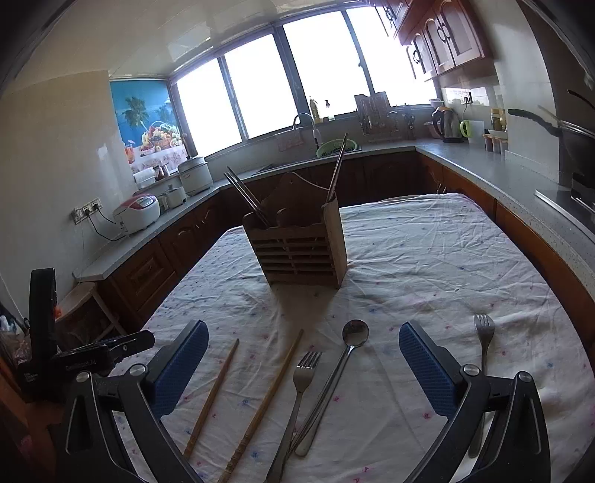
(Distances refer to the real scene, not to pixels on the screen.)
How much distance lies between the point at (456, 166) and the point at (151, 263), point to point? 148.0 centimetres
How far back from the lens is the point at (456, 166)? 66.3 centimetres
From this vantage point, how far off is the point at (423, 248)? 39.8 centimetres
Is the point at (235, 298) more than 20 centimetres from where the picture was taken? yes
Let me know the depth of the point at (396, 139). 153.2 centimetres
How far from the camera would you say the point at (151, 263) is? 104.2 centimetres
